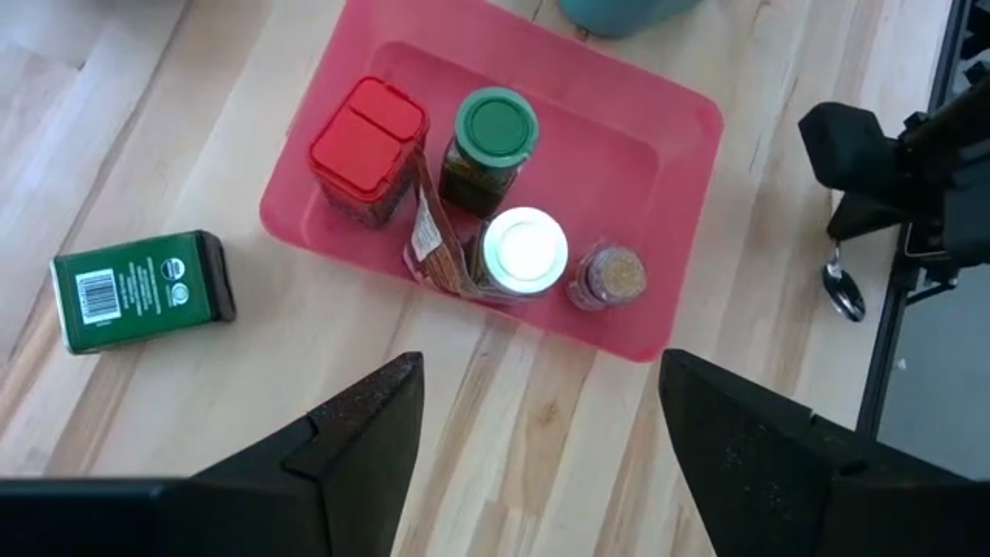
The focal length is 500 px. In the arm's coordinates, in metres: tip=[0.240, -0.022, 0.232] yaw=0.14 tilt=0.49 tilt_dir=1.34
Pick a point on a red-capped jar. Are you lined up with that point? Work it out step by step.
Red-capped jar: pixel (367, 147)
Spot straight below the gripper: (447, 348)
Gap right in the picture ≈ -0.052 m
Gap up in the picture ≈ 0.110 m
Picture right, in the arm's axes = (cos(yaw), sin(yaw)) = (cos(0.14), sin(0.14)) = (0.990, 0.140)
Picture up, in the arm's axes = (-sin(yaw), cos(yaw)) = (-0.140, 0.990)
Move = gap right × picture right + gap up × picture up = -0.052 × (0.990, 0.140) + 0.110 × (-0.140, 0.990) = (-0.067, 0.102) m
Target = tip + move = (0.240, -0.022) + (-0.067, 0.102) = (0.173, 0.080) m
Length of the move = √((-0.067)² + 0.102²) = 0.122 m
Lined up (within 0.02 m)? 0.122 ≥ 0.02, so no
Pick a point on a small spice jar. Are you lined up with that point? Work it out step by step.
Small spice jar: pixel (607, 279)
Spot straight below the gripper: (447, 348)
Gap right in the picture ≈ 0.095 m
Gap up in the picture ≈ 0.043 m
Picture right, in the arm's axes = (cos(yaw), sin(yaw)) = (cos(0.14), sin(0.14)) = (0.990, 0.140)
Picture up, in the arm's axes = (-sin(yaw), cos(yaw)) = (-0.140, 0.990)
Move = gap right × picture right + gap up × picture up = 0.095 × (0.990, 0.140) + 0.043 × (-0.140, 0.990) = (0.088, 0.056) m
Target = tip + move = (0.240, -0.022) + (0.088, 0.056) = (0.328, 0.034) m
Length of the move = √(0.088² + 0.056²) = 0.104 m
Lined up (within 0.02 m)? 0.104 ≥ 0.02, so no
